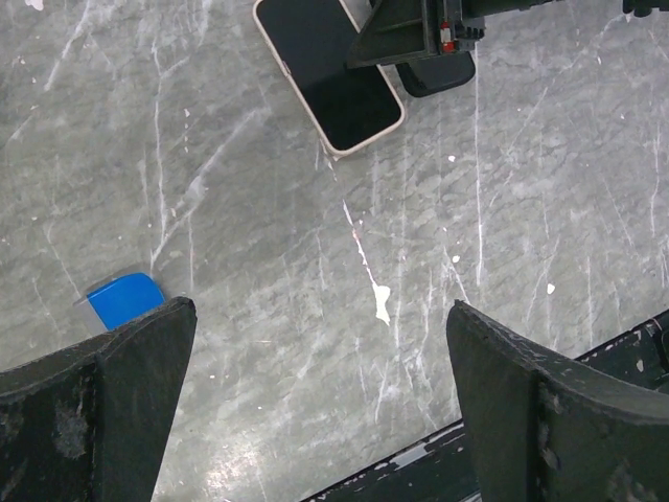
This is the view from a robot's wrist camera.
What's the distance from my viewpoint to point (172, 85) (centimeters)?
Approx. 36.5 centimeters.
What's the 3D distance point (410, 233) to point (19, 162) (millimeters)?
Approx. 312 millimeters.
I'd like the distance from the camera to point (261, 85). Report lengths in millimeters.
Approx. 385 millimeters.
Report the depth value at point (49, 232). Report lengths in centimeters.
Approx. 32.8 centimeters.
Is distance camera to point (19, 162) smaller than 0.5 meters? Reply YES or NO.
YES.
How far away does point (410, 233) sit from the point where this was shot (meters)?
Approx. 0.405 meters.
